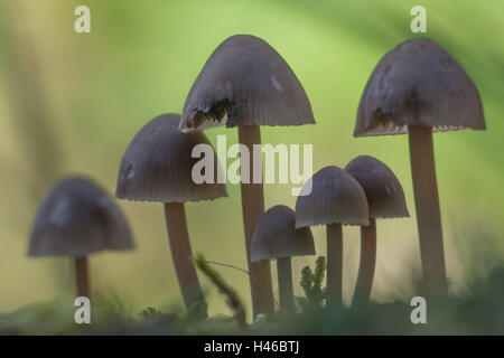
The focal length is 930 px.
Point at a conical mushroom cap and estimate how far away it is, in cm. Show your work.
Pixel: (418, 93)
Endpoints: (361, 97), (476, 88)
Apparent size = √((476 − 361)² + (97 − 88)²) = 115 px
Real size ≈ 1.8 cm
Depth = focal length × real size ÷ apparent size = 930 × 1.8 ÷ 115 = 14.6 cm
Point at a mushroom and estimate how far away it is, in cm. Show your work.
Pixel: (248, 106)
Endpoints: (241, 35), (261, 312)
Apparent size = √((261 − 241)² + (312 − 35)²) = 278 px
Real size ≈ 5.2 cm
Depth = focal length × real size ÷ apparent size = 930 × 5.2 ÷ 278 = 17.4 cm
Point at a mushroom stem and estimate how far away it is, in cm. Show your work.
Pixel: (250, 226)
Endpoints: (248, 125), (261, 311)
Apparent size = √((261 − 248)² + (311 − 125)²) = 186 px
Real size ≈ 3.7 cm
Depth = focal length × real size ÷ apparent size = 930 × 3.7 ÷ 186 = 18.5 cm
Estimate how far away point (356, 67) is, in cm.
25.5
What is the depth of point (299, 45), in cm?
25.9
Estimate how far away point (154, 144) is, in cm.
18.8
